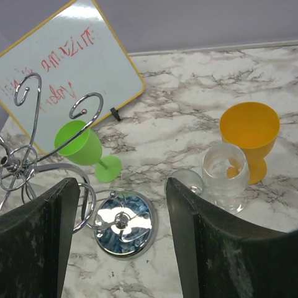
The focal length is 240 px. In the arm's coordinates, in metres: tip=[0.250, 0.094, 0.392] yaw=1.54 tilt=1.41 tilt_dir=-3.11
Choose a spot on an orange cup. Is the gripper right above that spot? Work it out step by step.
Orange cup: pixel (249, 134)
Spot straight below the gripper: (202, 255)
Error right in the picture ≈ 0.118 m
Error up in the picture ≈ 0.167 m
Picture right, in the arm's axes = (cos(yaw), sin(yaw)) = (cos(1.54), sin(1.54)) = (0.031, 1.000)
Picture up, in the arm's axes = (-sin(yaw), cos(yaw)) = (-1.000, 0.031)
Move = error right * picture right + error up * picture up = 0.118 * (0.031, 1.000) + 0.167 * (-1.000, 0.031) = (-0.163, 0.123) m
Goal = tip + move = (0.250, 0.094) + (-0.163, 0.123) = (0.087, 0.217) m
Distance to move = sqrt((-0.163)^2 + 0.123^2) = 0.204 m
Lined up (within 0.02 m)? 0.204 >= 0.02, so no
